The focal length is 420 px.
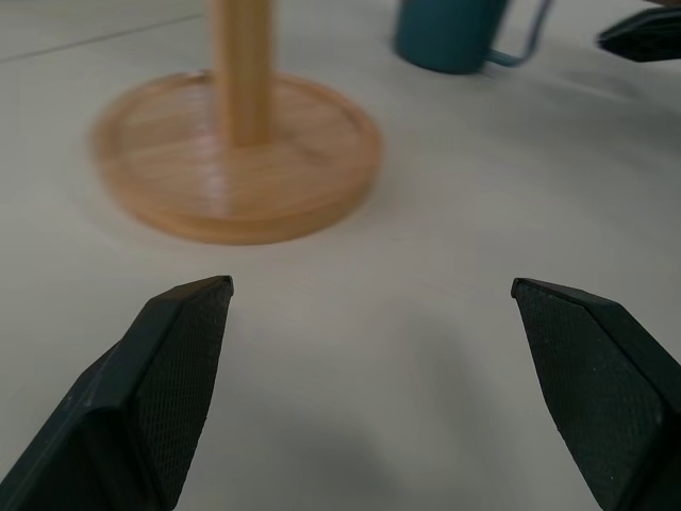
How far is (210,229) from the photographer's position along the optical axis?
16.2 centimetres

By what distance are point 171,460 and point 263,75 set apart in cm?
14.7

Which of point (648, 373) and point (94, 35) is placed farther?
point (94, 35)

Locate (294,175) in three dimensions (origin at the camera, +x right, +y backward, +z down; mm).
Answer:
(-20, -184, -36)

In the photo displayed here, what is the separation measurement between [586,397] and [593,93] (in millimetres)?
312

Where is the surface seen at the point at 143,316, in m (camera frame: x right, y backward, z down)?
(-0.034, -0.072, 0.010)

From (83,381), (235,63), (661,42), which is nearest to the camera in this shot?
(83,381)

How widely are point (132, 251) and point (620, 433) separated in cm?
16.2

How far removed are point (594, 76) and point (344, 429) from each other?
35.2 centimetres

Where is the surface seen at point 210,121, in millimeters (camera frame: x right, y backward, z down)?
(-63, -201, -65)

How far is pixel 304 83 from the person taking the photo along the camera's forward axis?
234mm

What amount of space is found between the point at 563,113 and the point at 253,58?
0.22m

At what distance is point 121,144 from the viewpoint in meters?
0.18

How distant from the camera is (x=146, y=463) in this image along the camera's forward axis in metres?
0.06

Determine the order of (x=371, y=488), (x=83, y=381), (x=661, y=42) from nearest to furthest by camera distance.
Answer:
1. (x=83, y=381)
2. (x=371, y=488)
3. (x=661, y=42)

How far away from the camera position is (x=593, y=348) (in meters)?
0.07

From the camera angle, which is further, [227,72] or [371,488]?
[227,72]

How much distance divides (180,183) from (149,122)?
4.6 centimetres

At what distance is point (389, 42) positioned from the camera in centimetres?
32.8

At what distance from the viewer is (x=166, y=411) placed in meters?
0.07

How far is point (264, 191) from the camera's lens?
0.572ft

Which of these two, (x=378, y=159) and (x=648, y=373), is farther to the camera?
(x=378, y=159)

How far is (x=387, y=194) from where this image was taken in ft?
0.66
